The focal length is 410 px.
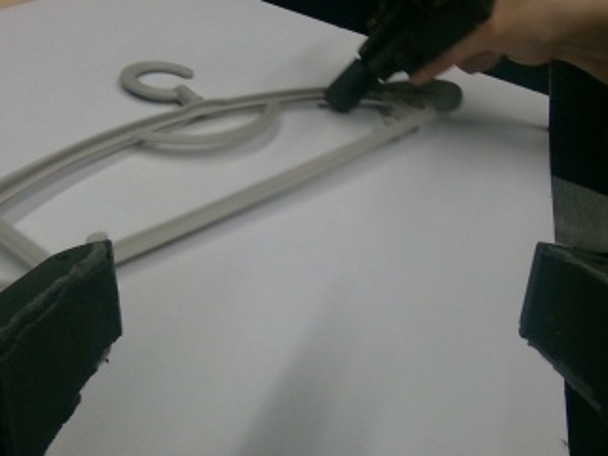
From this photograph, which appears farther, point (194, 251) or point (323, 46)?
point (323, 46)

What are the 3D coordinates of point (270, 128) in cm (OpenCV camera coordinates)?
(-2.7, -7.8, 32.3)

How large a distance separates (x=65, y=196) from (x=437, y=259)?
0.226 metres

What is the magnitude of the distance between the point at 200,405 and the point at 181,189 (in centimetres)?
13.5

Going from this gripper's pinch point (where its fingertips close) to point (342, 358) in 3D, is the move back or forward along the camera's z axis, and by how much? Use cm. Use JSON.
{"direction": "forward", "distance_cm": 8.5}

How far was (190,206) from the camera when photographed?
24.6 cm

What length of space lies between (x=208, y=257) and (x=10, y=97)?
0.200 metres

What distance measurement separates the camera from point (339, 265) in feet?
0.785

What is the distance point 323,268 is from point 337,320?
3.3cm

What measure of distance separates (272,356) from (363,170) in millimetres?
168

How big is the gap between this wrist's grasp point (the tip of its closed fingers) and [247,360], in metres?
0.095

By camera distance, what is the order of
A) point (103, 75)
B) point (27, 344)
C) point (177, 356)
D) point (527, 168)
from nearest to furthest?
point (27, 344) → point (177, 356) → point (103, 75) → point (527, 168)

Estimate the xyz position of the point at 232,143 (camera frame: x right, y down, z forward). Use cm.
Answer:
(-5.2, -6.2, 29.8)

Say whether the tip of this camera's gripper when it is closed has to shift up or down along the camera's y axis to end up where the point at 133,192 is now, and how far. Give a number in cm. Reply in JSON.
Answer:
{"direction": "up", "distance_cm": 2.9}

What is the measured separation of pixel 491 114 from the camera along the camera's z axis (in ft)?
1.382

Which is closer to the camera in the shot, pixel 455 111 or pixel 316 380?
pixel 316 380

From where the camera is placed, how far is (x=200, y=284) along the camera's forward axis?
0.209 metres

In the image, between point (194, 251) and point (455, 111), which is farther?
point (455, 111)

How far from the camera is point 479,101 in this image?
0.439 m

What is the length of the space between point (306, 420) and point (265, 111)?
243 millimetres

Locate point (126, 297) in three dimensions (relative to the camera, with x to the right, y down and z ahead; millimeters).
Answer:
(-86, 34, 195)

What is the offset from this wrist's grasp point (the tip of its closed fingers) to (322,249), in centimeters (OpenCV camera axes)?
(0.7, 0.5, 13.1)

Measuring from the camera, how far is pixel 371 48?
0.338 meters

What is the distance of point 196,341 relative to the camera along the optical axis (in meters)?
0.187

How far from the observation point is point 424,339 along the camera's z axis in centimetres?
21.7

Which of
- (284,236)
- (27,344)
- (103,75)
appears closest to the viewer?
(27,344)

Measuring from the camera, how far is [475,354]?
0.218 m
